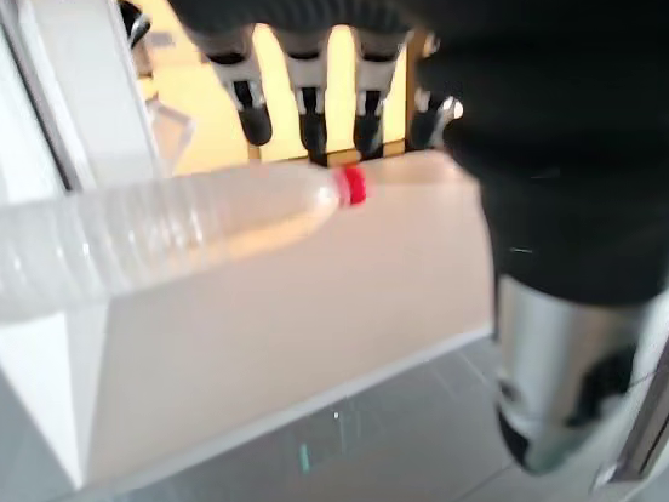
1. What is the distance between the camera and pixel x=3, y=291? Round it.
~12 cm
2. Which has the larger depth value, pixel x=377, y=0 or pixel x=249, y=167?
pixel x=249, y=167
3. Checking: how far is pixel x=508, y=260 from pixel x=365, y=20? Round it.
~6 cm
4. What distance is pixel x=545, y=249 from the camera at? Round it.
~6 cm
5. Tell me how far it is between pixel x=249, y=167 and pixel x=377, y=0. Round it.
~11 cm
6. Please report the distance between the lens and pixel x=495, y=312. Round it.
~8 cm
